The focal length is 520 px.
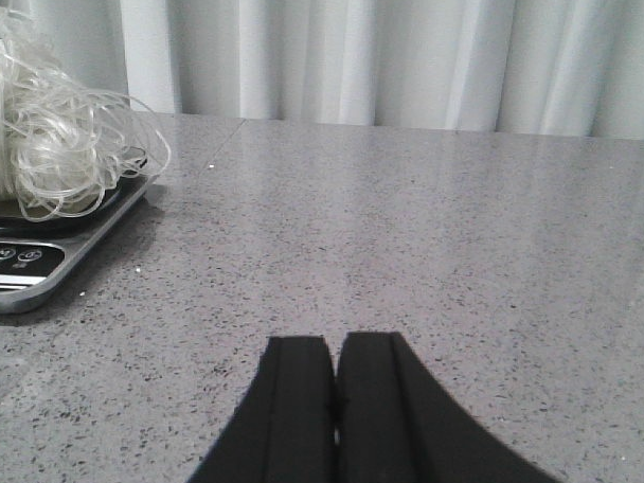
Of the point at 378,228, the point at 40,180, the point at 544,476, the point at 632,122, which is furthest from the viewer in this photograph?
the point at 632,122

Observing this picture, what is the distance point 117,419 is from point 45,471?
3.1cm

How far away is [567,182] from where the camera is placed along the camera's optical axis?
513 mm

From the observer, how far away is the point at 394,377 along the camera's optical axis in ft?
0.307

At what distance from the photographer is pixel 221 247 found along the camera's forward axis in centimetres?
35.7

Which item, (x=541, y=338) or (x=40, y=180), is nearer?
(x=541, y=338)

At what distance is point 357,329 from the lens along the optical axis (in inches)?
10.99

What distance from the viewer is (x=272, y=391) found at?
8.9 centimetres

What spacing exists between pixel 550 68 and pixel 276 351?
67.7 cm

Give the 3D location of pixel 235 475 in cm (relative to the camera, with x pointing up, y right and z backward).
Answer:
(-3.0, -1.1, -6.9)

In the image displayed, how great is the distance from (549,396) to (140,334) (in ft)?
0.653

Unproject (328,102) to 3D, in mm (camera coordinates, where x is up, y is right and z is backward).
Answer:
(188, 9, -703)

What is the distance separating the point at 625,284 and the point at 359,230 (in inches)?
7.02

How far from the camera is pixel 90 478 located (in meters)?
0.191

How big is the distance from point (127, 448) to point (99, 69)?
641 mm

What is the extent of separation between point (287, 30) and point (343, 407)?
0.654 meters

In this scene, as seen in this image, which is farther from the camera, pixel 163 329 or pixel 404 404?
pixel 163 329

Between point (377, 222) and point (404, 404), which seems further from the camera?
point (377, 222)

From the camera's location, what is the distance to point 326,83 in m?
0.695

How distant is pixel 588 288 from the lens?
32.9 centimetres

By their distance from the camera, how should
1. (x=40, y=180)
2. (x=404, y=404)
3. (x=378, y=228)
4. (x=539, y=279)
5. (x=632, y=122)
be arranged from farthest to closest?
(x=632, y=122), (x=378, y=228), (x=539, y=279), (x=40, y=180), (x=404, y=404)

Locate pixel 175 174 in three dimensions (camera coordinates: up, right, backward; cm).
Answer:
(6.2, -13.6, -48.4)

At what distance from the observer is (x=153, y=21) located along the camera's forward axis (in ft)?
2.137
